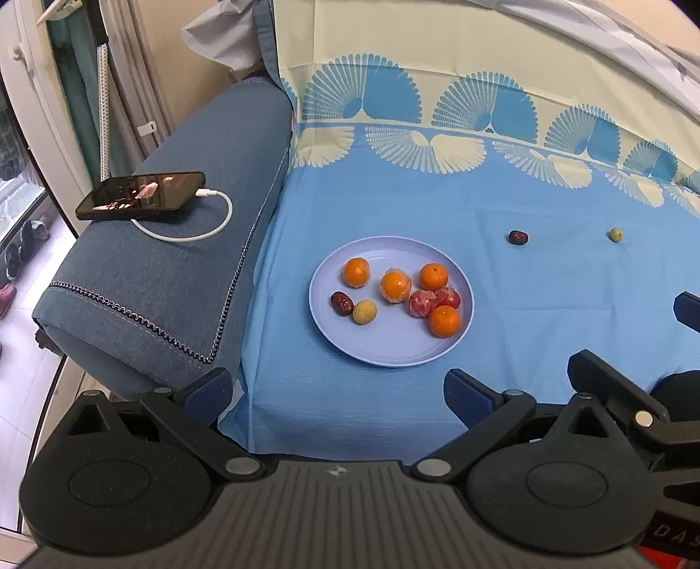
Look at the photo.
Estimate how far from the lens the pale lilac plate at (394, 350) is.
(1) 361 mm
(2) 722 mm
(1)

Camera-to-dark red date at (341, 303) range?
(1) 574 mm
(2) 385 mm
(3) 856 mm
(2)

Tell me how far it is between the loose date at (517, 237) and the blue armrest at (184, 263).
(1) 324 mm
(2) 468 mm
(2)

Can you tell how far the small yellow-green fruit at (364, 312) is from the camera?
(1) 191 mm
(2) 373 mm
(2)

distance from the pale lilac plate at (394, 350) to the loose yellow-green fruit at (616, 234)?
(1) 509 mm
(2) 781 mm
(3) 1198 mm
(1)

